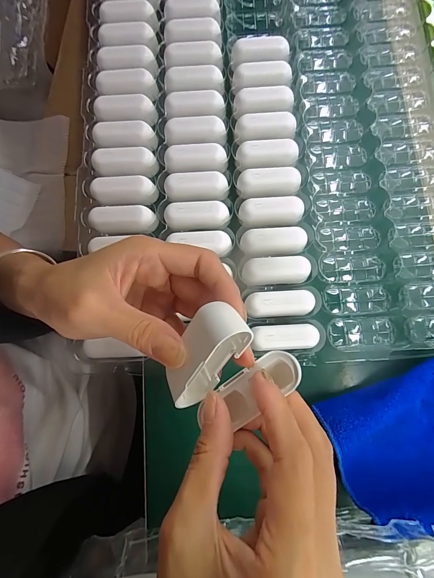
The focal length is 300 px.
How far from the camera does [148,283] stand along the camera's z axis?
0.632 feet

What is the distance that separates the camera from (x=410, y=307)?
28.1cm

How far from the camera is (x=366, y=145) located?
0.309 m

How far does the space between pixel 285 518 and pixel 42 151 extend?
0.845 metres

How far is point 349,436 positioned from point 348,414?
0.053 ft

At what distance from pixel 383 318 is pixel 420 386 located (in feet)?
0.209

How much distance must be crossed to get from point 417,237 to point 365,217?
54mm

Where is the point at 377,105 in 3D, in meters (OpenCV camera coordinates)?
(0.177, -0.202, 0.310)

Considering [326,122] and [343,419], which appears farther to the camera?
[326,122]

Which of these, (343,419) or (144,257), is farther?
(343,419)

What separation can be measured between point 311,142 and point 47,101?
0.862 m

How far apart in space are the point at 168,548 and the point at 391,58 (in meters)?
0.472

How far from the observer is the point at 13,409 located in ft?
0.819

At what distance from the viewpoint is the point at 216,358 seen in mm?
173

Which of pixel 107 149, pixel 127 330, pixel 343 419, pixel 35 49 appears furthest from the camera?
pixel 35 49

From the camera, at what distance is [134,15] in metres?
0.327

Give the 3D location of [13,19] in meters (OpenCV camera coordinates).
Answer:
(-0.451, -0.604, 0.659)

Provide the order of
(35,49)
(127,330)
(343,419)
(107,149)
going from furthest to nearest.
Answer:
(35,49)
(107,149)
(343,419)
(127,330)

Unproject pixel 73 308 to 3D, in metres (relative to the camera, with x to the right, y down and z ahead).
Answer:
(-0.074, 0.010, 0.161)

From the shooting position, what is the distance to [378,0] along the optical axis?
33.0 cm

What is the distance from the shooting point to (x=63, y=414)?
319mm

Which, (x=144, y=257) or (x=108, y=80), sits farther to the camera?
(x=108, y=80)

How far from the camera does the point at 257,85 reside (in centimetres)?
30.5
